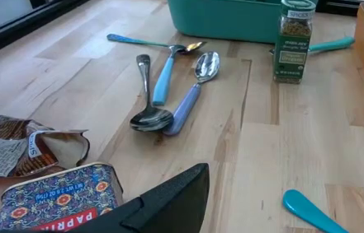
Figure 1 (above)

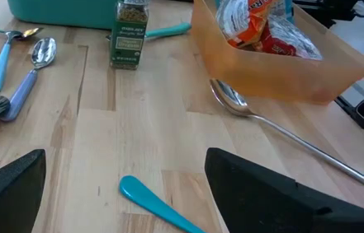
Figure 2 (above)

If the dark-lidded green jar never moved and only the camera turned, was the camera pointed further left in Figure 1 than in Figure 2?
yes
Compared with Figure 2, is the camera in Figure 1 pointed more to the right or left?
left
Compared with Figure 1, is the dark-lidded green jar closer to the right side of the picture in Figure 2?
no
